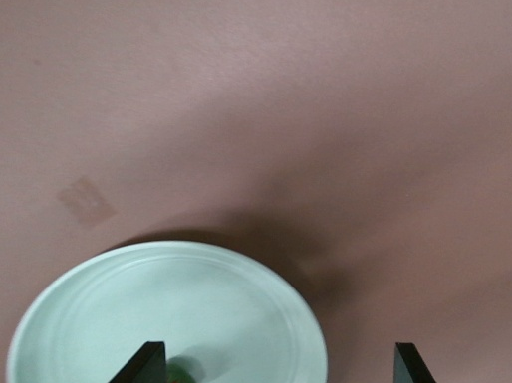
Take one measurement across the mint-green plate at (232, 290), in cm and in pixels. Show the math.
True span ≈ 19.0 cm
Opposite edges: (12, 340), (324, 340)
Apparent span = 324 - 12 = 312 px
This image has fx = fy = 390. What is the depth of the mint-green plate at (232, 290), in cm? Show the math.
Distance from the camera = focal length · true span / apparent span = 390 · 19.0 / 312 = 23.8 cm
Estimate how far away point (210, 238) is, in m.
0.26
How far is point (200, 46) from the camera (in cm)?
22.6
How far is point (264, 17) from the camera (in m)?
0.23
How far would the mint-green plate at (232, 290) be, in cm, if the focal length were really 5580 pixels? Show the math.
Distance from the camera = focal length · true span / apparent span = 5580 · 19.0 / 312 = 339.8 cm
